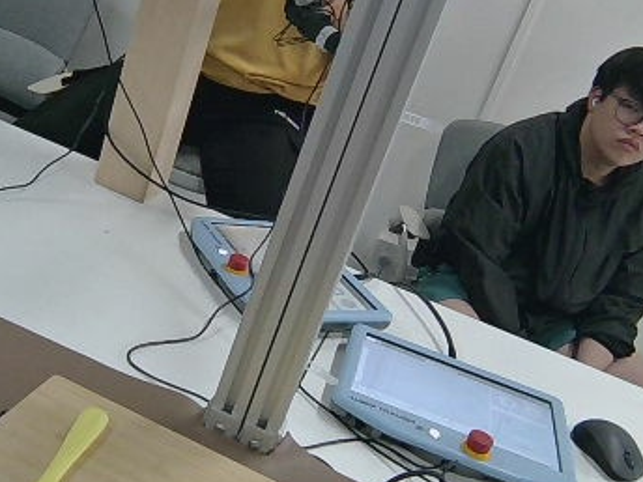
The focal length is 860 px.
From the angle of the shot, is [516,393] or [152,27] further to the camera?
[152,27]

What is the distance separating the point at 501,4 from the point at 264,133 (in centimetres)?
107.7

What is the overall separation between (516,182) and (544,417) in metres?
0.864

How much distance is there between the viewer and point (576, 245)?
1939mm

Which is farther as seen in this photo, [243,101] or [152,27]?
[243,101]

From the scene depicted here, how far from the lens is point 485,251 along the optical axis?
192.6 centimetres

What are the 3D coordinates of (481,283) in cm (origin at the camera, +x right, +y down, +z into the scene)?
(34.8, 9.2, 191.6)

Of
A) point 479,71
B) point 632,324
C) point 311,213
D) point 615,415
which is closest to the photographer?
point 311,213

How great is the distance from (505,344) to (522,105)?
130.0cm

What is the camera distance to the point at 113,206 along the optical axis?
1.352 metres

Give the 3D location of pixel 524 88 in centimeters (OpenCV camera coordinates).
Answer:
(57.3, -43.3, 248.9)

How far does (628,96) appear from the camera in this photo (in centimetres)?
179.9

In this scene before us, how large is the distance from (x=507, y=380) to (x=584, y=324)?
88.8cm

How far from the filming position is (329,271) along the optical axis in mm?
675

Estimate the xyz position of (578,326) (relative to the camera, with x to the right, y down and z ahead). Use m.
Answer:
(0.586, 0.194, 2.021)

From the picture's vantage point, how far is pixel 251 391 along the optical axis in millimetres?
722

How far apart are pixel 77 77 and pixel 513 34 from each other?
129.1cm

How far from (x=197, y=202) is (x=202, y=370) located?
510 mm

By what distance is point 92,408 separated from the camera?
69.1 cm

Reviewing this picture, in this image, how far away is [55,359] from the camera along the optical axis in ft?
2.508

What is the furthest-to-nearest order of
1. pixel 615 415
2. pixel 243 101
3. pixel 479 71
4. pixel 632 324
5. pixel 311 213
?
pixel 479 71 → pixel 632 324 → pixel 243 101 → pixel 615 415 → pixel 311 213

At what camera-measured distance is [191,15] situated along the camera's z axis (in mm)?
1290
